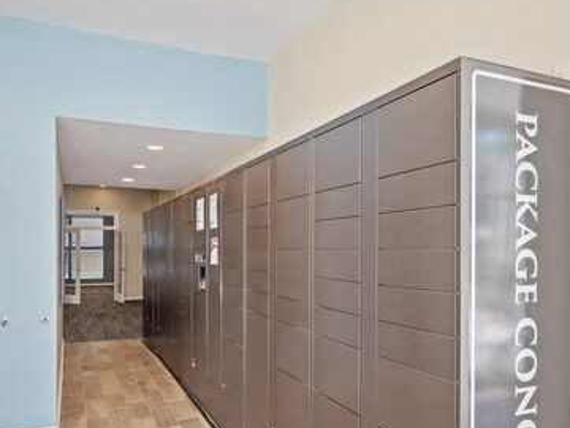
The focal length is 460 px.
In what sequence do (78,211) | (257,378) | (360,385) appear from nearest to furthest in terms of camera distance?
(360,385), (257,378), (78,211)

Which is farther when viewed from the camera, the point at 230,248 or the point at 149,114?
the point at 149,114

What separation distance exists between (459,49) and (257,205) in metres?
1.46

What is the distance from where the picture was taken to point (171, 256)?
5516mm

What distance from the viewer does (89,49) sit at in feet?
13.3

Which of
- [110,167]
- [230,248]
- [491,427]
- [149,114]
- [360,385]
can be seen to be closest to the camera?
[491,427]

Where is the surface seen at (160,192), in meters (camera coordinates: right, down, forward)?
(-2.69, -0.42, 10.16)

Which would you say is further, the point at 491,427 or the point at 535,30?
the point at 535,30

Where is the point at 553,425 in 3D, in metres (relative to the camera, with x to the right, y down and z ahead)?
(0.93, 0.73, 1.54)

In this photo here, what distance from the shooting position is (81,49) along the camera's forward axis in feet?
13.2

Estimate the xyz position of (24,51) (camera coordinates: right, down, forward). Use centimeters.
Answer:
(-208, -128, 386)

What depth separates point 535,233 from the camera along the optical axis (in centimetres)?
156

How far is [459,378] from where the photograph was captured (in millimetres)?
1391

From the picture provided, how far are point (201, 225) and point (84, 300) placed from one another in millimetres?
5953

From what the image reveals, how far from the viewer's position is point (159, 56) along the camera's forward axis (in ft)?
14.0

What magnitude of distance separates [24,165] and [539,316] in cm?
379

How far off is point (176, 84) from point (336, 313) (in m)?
2.98

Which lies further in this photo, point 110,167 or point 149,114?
point 110,167

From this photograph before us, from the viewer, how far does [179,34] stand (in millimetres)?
4061

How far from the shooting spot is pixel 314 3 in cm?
357

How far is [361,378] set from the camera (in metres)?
1.91

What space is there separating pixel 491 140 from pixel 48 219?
3.52 meters

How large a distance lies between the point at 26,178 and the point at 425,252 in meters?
3.41
